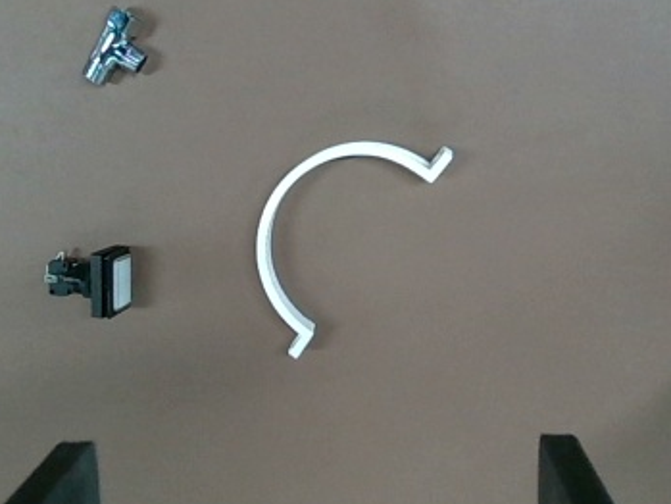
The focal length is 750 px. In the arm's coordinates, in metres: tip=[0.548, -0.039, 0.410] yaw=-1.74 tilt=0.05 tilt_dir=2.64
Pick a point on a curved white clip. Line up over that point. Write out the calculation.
Curved white clip: at (266, 243)
Where the gripper would land: (365, 180)
Error right in the picture ≈ -0.076 m
Error up in the picture ≈ -0.044 m
Picture right, in the arm's axes = (cos(yaw), sin(yaw)) = (cos(-1.74), sin(-1.74)) = (-0.168, -0.986)
Picture up, in the arm's axes = (-sin(yaw), cos(yaw)) = (0.986, -0.168)
Move = error right · picture right + error up · picture up = -0.076 · (-0.168, -0.986) + (-0.044) · (0.986, -0.168) = (-0.031, 0.082) m
Target = tip + move = (0.548, -0.039) + (-0.031, 0.082) = (0.517, 0.043) m
Distance to move = √((-0.031)² + 0.082²) = 0.088 m
Lined up before the move (within 0.02 m)? 0.088 ≥ 0.02, so no
